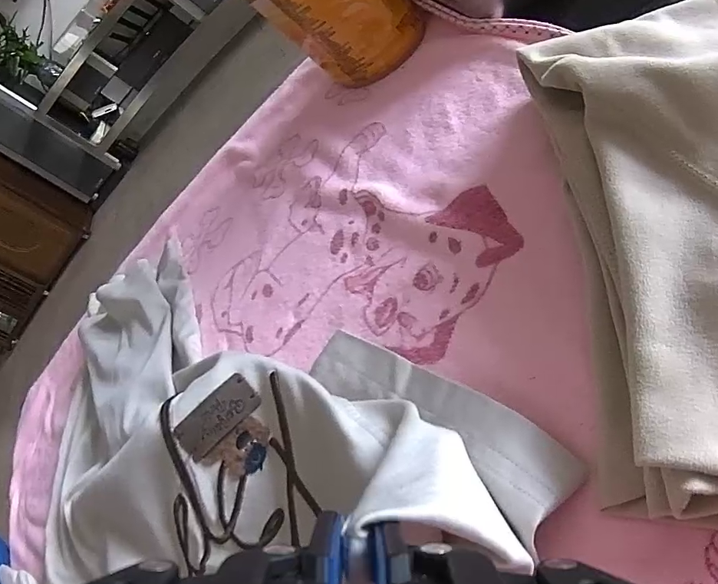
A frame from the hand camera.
**Question:** Between pixel (x=287, y=558) and pixel (x=378, y=389), which is at greater depth?
**Answer:** pixel (x=378, y=389)

**Question:** I want to know how far pixel (x=101, y=72) is from the camera. No need to be exact.
**Answer:** 2048 millimetres

**Question:** Let me know the depth of pixel (x=346, y=231). No need to be exact.
**Answer:** 342 millimetres

**Question:** Between pixel (x=346, y=231) and pixel (x=378, y=389), what's the distance? No need to be exact.
**Answer:** 121 millimetres

**Question:** What is the Euclidean distance between pixel (x=265, y=207) and pixel (x=101, y=72)? No need to be exact.
**Answer:** 2084 millimetres

**Question:** Depth of pixel (x=265, y=207) from the viewer? No need to be exact.
**Answer:** 424 millimetres

**Question:** Range to pixel (x=49, y=212)? No need to be exact.
**Answer:** 2088 millimetres

